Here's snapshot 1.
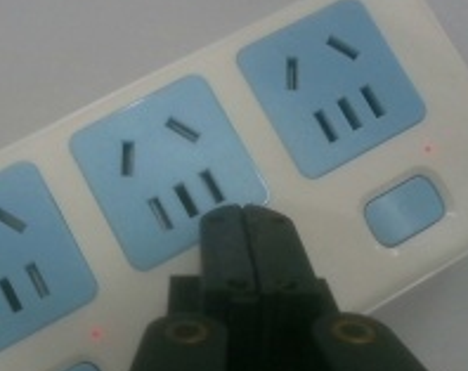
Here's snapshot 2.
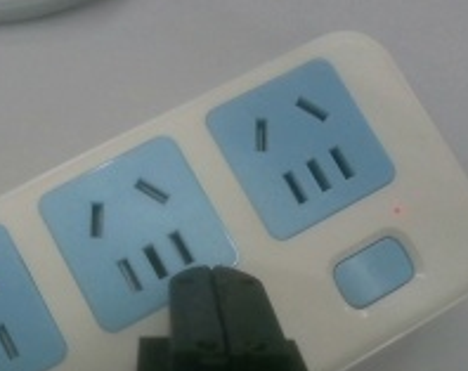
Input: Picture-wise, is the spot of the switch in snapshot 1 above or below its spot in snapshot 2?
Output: above
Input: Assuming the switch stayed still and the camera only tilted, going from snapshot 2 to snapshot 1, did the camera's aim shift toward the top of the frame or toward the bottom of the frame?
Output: toward the bottom of the frame
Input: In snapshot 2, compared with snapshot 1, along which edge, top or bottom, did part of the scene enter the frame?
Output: top
